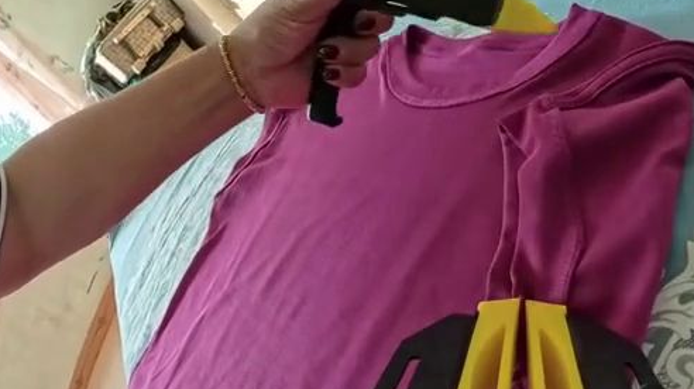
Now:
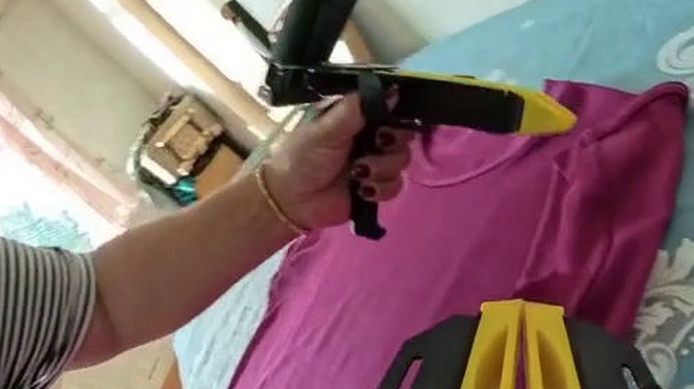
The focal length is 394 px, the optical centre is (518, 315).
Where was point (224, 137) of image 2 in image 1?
[184, 33]
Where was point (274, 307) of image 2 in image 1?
[217, 230]
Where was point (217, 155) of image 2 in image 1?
[174, 52]
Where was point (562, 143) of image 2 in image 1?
[578, 80]
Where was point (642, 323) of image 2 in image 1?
[674, 323]
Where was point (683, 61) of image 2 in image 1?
out of view
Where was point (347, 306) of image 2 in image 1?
[303, 239]
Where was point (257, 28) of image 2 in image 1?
out of view
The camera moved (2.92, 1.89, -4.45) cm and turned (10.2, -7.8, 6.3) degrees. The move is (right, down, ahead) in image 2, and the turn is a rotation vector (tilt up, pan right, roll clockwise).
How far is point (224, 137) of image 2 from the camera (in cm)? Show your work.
Same point in image 1: (184, 33)
Lens distortion: too large to triangulate
Depth ≈ 188.7 cm
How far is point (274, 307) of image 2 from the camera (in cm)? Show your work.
Same point in image 1: (217, 230)
Lens distortion: too large to triangulate
Depth ≈ 48.0 cm
